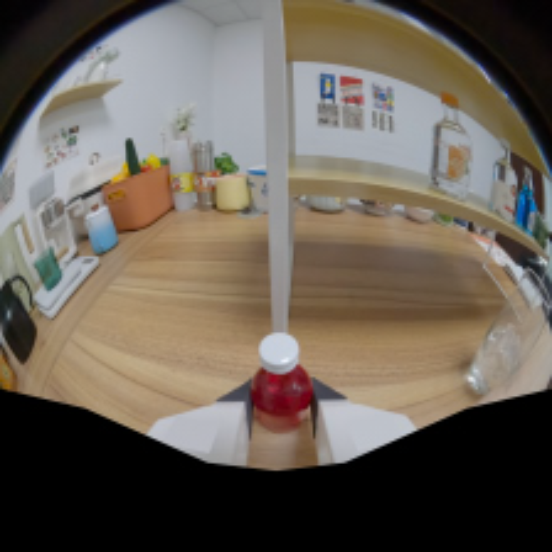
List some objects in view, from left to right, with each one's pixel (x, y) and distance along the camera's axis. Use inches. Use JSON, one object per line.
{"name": "orange storage basket", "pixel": [134, 203], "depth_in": 17.2}
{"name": "green cucumber", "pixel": [134, 166], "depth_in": 15.2}
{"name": "white flower", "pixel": [183, 117], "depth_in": 35.6}
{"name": "yellow pot", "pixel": [232, 195], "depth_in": 19.8}

